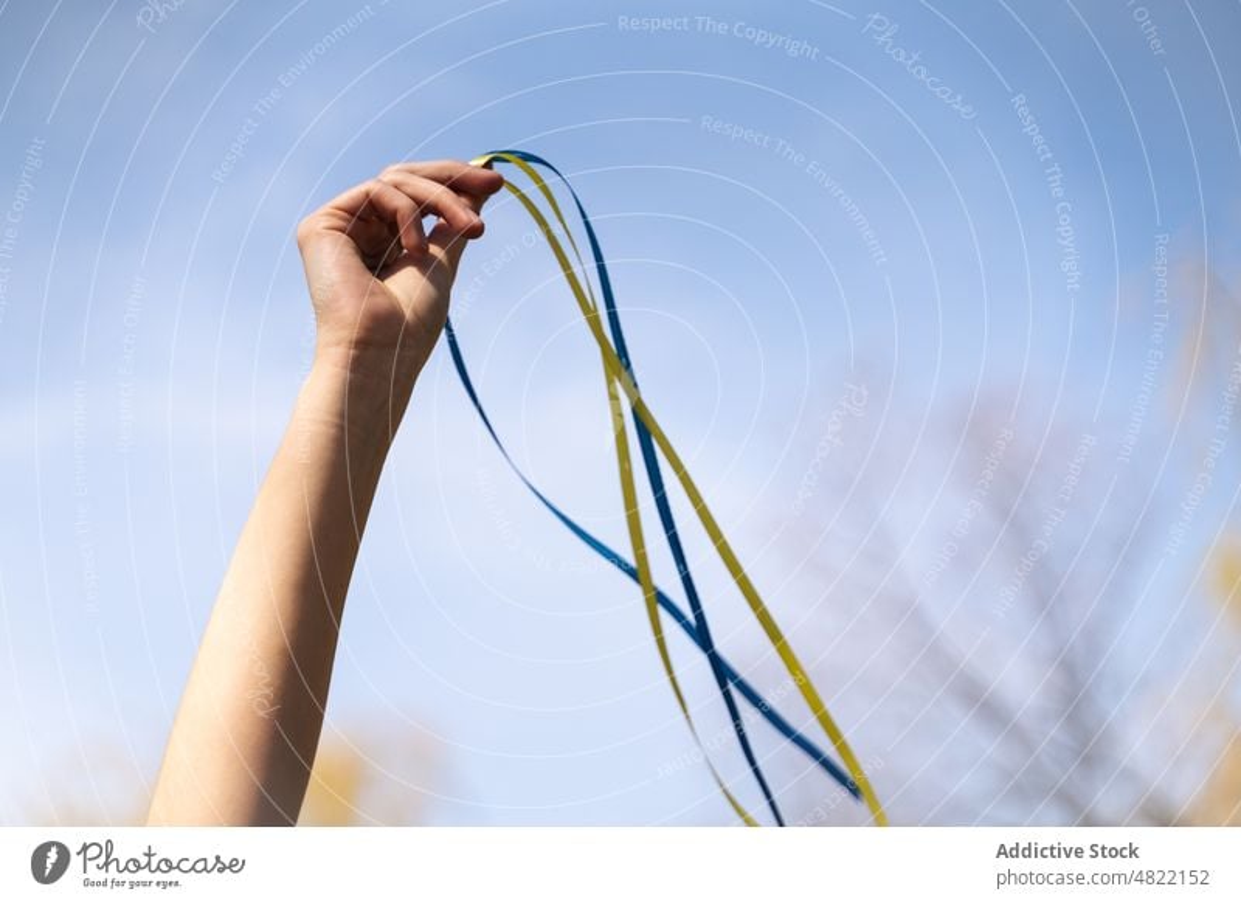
The camera sees the yellow ribbon at (x=691, y=494) at a depth of 1399 mm.
The camera sees the blue ribbon at (x=669, y=532) at a depth of 1390 mm.
Point (x=337, y=495) has a depth from the camera of 865 mm.
The direct distance between the yellow ribbon at (x=691, y=494) and the blue ribbon at (x=669, y=532) works out to 36 mm.
Checking point (x=214, y=653) against point (x=348, y=300), the one with less depth is point (x=214, y=653).
